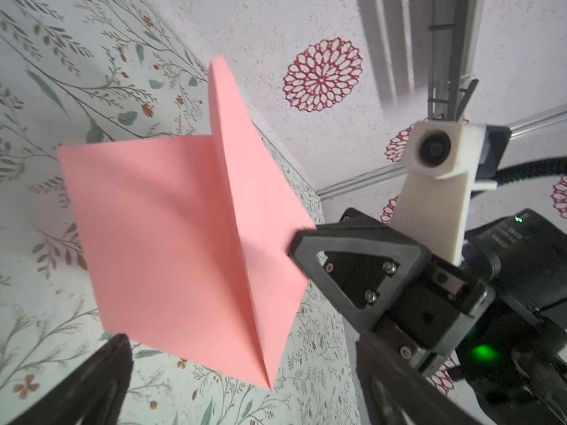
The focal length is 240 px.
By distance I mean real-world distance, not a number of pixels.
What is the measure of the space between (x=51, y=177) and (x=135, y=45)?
0.696 ft

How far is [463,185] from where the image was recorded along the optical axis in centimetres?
16.4

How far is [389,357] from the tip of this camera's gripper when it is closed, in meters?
0.050

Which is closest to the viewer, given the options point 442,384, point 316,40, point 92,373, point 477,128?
point 92,373

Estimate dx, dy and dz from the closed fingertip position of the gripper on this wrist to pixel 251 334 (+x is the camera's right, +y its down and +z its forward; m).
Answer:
(-0.005, 0.019, 0.050)

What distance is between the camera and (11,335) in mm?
126

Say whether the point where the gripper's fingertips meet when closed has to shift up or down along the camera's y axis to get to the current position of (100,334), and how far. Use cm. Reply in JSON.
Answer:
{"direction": "down", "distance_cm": 4.3}

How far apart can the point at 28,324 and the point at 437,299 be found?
26.3cm

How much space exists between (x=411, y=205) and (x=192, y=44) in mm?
456

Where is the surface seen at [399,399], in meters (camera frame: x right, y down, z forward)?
(0.034, 0.052, 0.077)

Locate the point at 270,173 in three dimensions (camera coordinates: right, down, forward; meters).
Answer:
(-0.008, -0.019, 0.122)

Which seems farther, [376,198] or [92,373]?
[376,198]

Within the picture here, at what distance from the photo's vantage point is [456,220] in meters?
0.170

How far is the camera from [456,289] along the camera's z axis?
158 millimetres

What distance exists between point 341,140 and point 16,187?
719 mm

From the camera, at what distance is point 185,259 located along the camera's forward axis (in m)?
0.131

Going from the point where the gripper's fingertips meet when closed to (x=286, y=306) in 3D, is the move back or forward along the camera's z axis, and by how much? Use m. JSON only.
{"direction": "forward", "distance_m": 0.058}

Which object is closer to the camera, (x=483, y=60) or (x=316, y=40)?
(x=316, y=40)

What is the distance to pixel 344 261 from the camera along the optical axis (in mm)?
184

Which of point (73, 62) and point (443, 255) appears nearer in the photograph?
point (443, 255)

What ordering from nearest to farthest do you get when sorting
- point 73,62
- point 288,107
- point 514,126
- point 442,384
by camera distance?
point 73,62 < point 288,107 < point 442,384 < point 514,126

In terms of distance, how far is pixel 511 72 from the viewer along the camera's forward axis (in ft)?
1.937

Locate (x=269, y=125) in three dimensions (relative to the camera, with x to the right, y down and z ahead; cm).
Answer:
(-4.5, -21.7, 63.7)

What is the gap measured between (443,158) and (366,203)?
778mm

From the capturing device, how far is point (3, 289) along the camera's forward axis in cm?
12.7

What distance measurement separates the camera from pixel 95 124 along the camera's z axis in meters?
0.209

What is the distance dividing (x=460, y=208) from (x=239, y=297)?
147 mm
